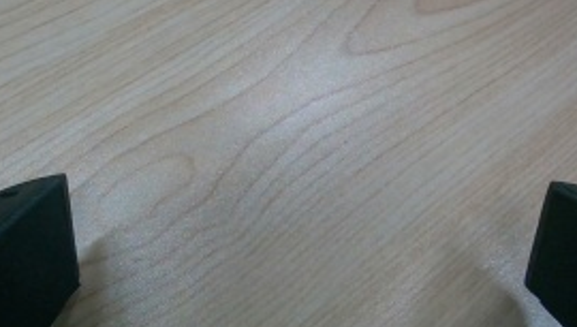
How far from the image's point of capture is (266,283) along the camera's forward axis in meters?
0.095

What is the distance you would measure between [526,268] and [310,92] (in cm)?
6.4

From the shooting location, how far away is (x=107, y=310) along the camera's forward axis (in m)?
0.089

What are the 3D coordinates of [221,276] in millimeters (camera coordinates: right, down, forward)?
(-14, 24, 95)

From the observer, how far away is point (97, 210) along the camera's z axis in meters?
0.099

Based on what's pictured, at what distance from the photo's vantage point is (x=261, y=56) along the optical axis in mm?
125

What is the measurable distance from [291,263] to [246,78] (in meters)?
0.051

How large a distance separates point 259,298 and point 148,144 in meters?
0.045

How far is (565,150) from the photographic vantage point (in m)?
0.120

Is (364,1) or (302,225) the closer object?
(302,225)

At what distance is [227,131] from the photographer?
11.2cm

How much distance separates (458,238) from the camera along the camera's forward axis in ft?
0.344

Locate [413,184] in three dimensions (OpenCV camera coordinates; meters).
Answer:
(0.029, 0.005, 0.111)

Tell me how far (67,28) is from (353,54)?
0.257 ft

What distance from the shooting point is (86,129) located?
0.355 feet

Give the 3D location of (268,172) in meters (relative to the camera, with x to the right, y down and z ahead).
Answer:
(-0.005, 0.002, 0.108)

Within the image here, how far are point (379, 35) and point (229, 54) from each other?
43 mm

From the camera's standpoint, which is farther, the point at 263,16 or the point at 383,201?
the point at 263,16

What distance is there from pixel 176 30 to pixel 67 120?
0.127ft

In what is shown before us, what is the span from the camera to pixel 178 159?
0.107 metres
